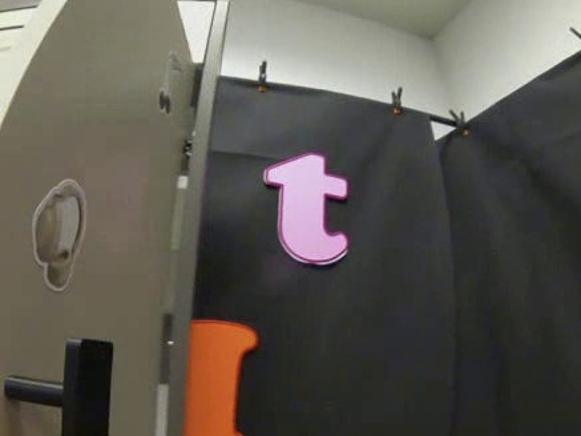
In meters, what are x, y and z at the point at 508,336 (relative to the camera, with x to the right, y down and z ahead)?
(0.430, 0.236, 0.712)

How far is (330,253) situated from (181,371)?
1.853 ft

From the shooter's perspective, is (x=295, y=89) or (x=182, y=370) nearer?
(x=182, y=370)

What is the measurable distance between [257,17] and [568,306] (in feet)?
5.44

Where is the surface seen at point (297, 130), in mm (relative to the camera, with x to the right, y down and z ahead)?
(19, -233, 976)

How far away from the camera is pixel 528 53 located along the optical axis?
4.069 ft

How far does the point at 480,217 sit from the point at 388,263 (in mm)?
256

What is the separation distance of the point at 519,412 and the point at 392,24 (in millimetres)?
1934

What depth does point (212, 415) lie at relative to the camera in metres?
0.68

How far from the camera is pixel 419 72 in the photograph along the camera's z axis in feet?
5.59

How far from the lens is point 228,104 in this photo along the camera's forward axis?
97.5 cm

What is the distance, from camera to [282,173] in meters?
0.90

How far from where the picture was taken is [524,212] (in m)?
0.77

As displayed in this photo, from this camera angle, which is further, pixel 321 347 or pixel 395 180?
pixel 395 180

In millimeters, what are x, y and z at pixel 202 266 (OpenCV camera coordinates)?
(-168, 104, 794)

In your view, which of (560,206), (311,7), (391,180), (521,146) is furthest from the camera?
(311,7)

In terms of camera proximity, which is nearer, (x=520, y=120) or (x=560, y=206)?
(x=560, y=206)

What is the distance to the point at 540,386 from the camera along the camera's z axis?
0.60 metres

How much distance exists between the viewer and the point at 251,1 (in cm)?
170.7

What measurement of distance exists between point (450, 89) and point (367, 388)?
4.893 feet

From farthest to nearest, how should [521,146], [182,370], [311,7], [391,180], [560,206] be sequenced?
[311,7], [391,180], [521,146], [560,206], [182,370]

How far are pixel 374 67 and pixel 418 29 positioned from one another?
521 mm

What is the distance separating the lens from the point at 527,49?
4.082 feet
